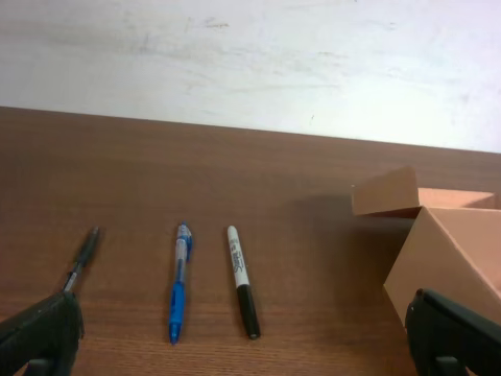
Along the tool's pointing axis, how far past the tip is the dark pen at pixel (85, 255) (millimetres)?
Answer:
192
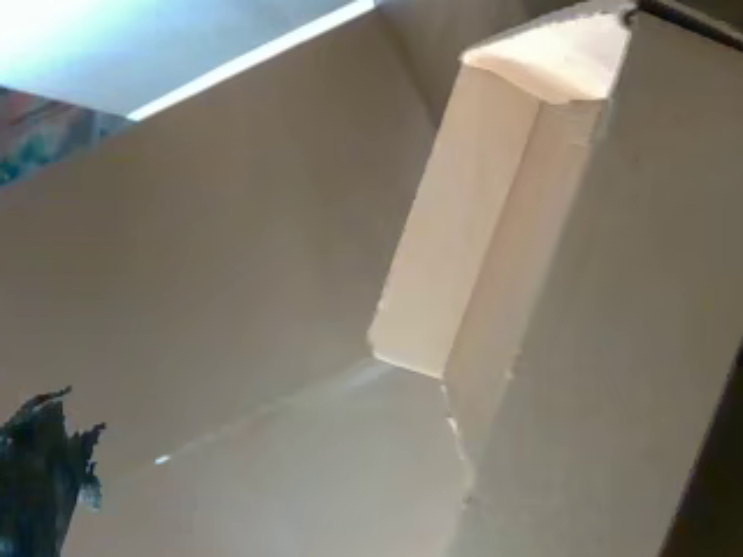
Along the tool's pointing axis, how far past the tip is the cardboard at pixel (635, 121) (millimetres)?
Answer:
44
